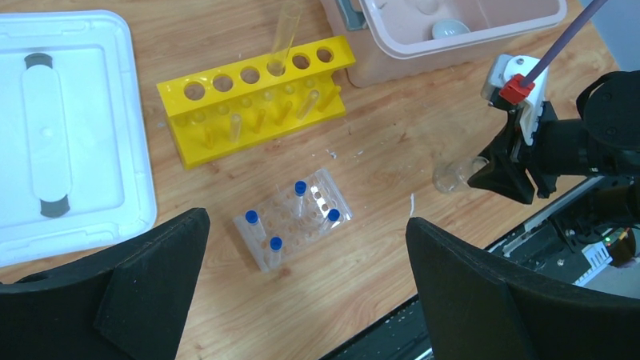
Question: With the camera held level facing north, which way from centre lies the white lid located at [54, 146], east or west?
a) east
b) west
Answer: b

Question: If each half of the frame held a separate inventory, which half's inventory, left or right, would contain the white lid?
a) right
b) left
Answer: b

